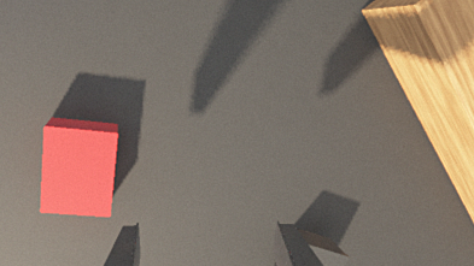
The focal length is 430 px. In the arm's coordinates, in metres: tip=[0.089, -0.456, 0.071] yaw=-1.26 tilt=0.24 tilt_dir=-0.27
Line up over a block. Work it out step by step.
Block: pixel (79, 166)
Where the gripper would land: (186, 191)
Offset right in the picture ≈ -0.045 m
Offset up in the picture ≈ 0.020 m
Picture right, in the arm's axes = (cos(yaw), sin(yaw)) = (cos(-1.26), sin(-1.26)) = (0.306, -0.952)
Picture up, in the arm's axes = (-sin(yaw), cos(yaw)) = (0.952, 0.306)
Move = offset right * picture right + offset up * picture up = -0.045 * (0.306, -0.952) + 0.020 * (0.952, 0.306) = (0.005, 0.049) m
Goal = tip + move = (0.089, -0.456) + (0.005, 0.049) = (0.094, -0.407) m
Length of the move = sqrt(0.005^2 + 0.049^2) = 0.049 m
Lined up before the move (within 0.02 m)? 0.049 >= 0.02, so no
